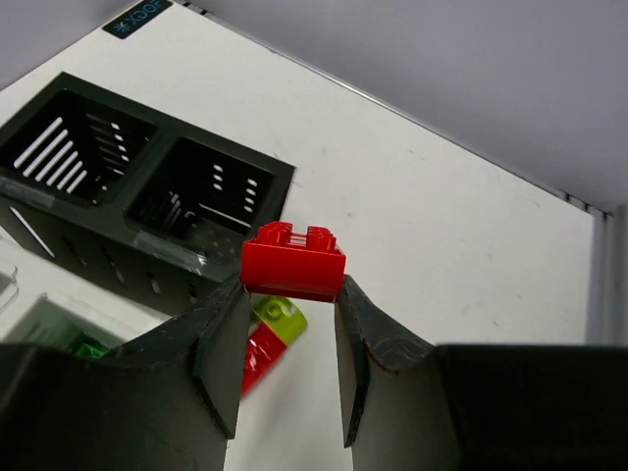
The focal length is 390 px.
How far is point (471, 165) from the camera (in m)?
0.519
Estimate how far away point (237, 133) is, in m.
0.460
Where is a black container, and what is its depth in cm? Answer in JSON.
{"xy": [138, 200], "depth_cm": 25.3}
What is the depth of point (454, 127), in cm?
56.9
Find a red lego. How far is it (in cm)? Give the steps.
Location: (287, 264)
Opposite edges: (242, 253), (344, 267)
Apparent size = sqrt((344 - 242)^2 + (267 - 253)^2) = 103 px
Physical size ≈ 3.1 cm
Distance = focal length * physical size / apparent size = 390 * 3.1 / 103 = 11.7 cm
